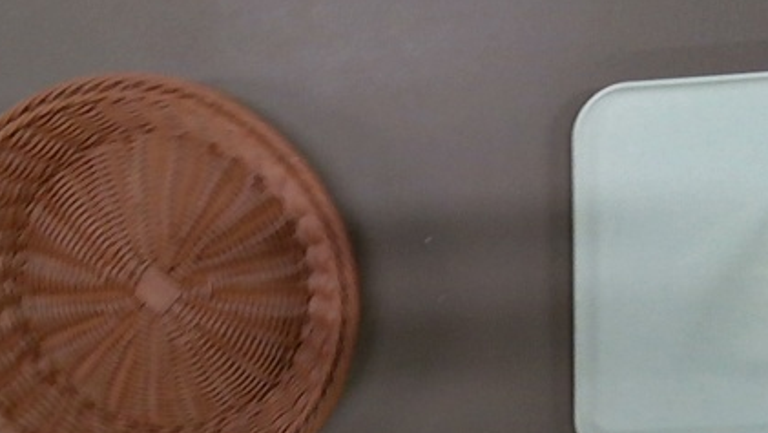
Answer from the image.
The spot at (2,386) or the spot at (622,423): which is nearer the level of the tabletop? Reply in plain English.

The spot at (622,423) is lower.

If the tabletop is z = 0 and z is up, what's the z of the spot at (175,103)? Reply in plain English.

It's 0.047 m up.

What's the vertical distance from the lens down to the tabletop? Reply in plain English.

It's 0.491 m up.

